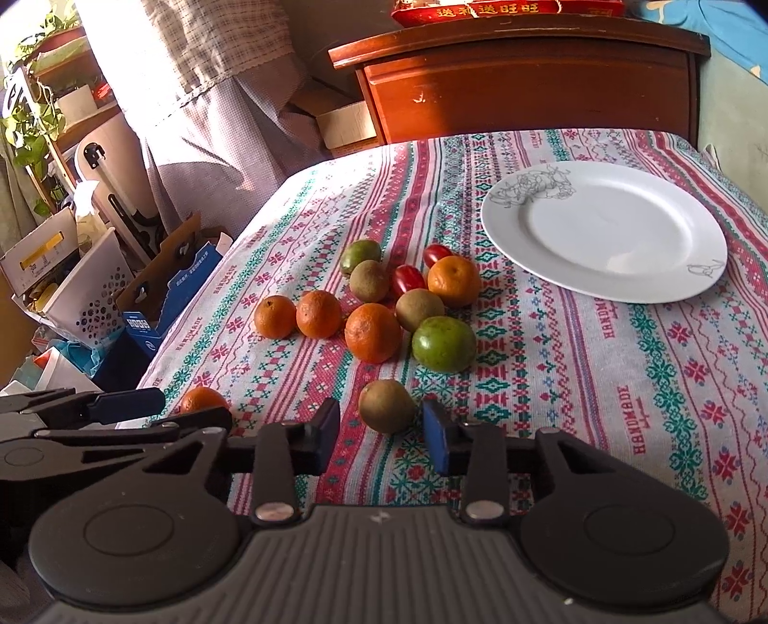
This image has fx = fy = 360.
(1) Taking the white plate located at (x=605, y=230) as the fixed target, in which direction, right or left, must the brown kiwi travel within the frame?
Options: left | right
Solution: right
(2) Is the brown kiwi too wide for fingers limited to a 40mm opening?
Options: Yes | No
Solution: No
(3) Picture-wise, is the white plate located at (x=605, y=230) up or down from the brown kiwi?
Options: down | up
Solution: up
